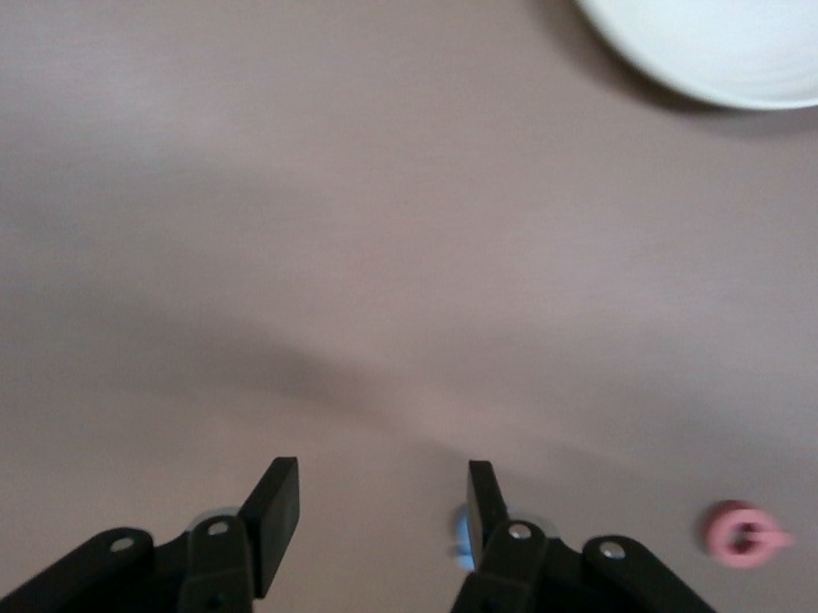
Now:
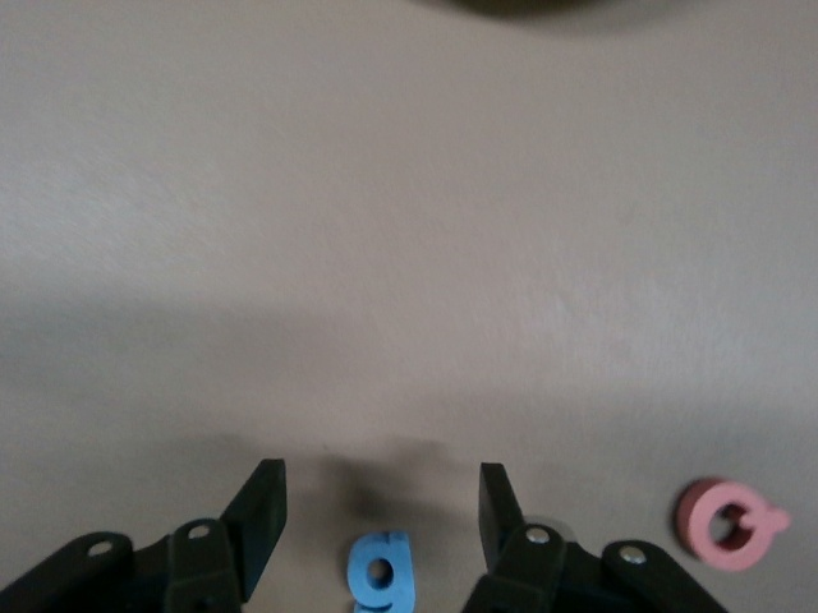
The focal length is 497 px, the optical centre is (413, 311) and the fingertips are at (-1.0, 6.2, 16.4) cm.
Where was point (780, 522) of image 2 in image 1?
[787, 541]
